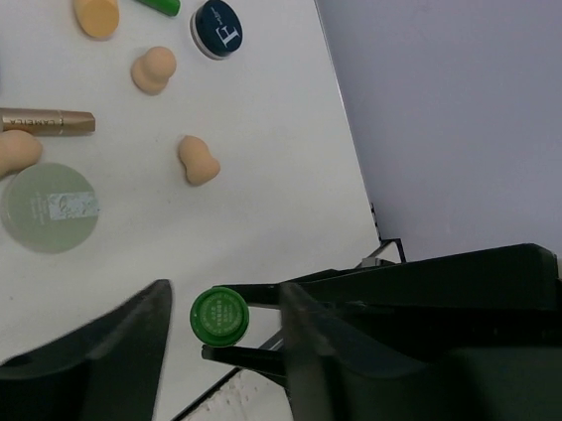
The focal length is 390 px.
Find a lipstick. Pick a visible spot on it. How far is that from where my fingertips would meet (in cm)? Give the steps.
Where the fingertips would meet: pixel (225, 288), depth ≈ 14.9 cm
Lipstick: pixel (36, 121), depth ≈ 33.2 cm
Ahead = object depth - fingertip depth = 33.2 - 14.9 = 18.3 cm
Right of the fingertips ≈ -17.0 cm
Down from the fingertips ≈ -12.3 cm
Total distance = sqrt(ahead^2 + right^2 + down^2) = sqrt(18.3^2 + (-17.0)^2 + (-12.3)^2) = 27.8 cm
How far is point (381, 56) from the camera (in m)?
0.654
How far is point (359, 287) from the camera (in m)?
0.149
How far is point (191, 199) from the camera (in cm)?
45.3
